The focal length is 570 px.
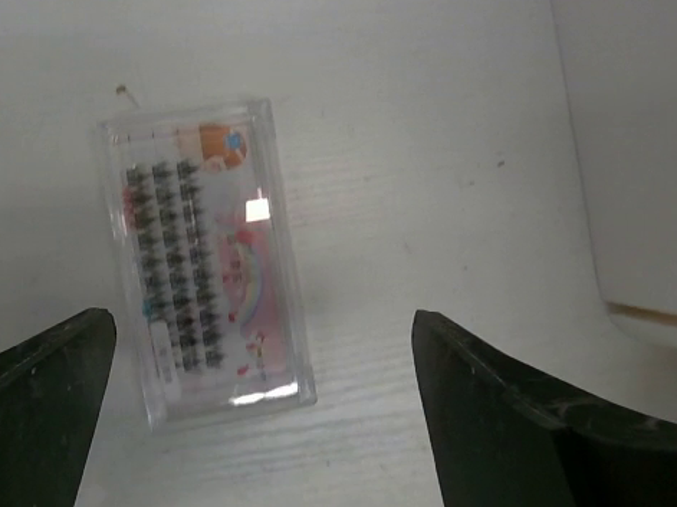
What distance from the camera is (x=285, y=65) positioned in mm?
216

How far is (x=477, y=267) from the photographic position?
0.786 ft

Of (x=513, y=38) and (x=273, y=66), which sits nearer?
(x=273, y=66)

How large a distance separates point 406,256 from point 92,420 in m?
0.139

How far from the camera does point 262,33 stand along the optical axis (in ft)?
0.700

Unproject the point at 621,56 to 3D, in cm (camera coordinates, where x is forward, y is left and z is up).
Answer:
(21.2, -10.1, 7.0)

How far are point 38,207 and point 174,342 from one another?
71 millimetres

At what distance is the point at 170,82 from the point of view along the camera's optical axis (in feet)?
0.677

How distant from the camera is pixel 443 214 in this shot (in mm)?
235

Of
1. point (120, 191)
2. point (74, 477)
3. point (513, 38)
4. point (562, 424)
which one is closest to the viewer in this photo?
point (562, 424)

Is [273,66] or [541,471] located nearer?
[541,471]

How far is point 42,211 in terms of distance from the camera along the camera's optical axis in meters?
0.198

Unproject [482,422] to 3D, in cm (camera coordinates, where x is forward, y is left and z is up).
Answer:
(10.1, -2.5, -3.0)

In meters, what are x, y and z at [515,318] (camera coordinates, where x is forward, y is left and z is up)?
(0.245, -0.074, -0.027)

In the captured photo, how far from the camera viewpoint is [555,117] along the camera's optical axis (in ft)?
0.800

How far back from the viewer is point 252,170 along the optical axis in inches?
8.48

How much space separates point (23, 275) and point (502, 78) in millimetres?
203

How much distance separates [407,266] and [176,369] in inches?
3.96

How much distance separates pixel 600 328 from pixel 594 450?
207 mm

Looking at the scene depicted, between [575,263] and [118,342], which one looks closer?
[118,342]

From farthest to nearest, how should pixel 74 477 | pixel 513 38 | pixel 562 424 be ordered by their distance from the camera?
pixel 513 38 > pixel 74 477 > pixel 562 424

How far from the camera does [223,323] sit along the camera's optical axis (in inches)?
8.50

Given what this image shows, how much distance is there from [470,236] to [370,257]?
4.3 centimetres
